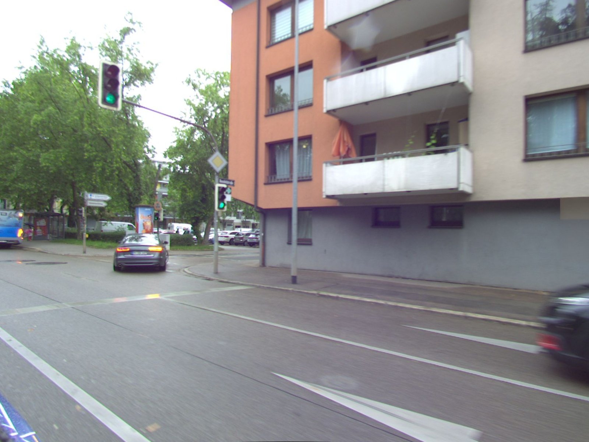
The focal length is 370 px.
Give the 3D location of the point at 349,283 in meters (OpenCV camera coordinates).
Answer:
(1.65, 1.80, 11.04)

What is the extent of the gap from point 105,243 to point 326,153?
91.0 ft

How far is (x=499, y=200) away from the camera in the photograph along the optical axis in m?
10.2

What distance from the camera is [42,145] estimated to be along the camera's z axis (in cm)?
3107

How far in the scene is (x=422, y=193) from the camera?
11.0 meters

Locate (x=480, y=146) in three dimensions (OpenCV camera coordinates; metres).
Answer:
(5.12, -1.99, 10.18)

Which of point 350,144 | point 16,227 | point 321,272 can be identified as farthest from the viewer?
point 16,227

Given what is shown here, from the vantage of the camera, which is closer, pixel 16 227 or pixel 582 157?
pixel 582 157

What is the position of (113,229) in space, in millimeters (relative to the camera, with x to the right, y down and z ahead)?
(-19672, 926, 39678)

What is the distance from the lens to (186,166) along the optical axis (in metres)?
29.5

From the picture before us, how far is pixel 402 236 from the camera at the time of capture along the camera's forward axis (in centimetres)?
1184

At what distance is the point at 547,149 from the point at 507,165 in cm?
100

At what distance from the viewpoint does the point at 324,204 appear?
43.4 ft

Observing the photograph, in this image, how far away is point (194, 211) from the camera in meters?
32.5

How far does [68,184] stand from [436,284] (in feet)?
117

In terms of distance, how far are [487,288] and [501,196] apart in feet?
8.08

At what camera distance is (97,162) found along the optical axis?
27.3 m

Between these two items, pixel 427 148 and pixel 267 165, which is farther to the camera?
pixel 267 165

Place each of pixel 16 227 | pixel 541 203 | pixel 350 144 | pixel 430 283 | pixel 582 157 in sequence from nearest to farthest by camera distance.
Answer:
pixel 582 157, pixel 541 203, pixel 430 283, pixel 350 144, pixel 16 227

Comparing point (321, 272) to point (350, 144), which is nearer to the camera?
point (350, 144)

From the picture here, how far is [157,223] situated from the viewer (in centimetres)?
2478

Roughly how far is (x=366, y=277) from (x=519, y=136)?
19.0 ft

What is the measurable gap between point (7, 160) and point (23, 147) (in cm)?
173
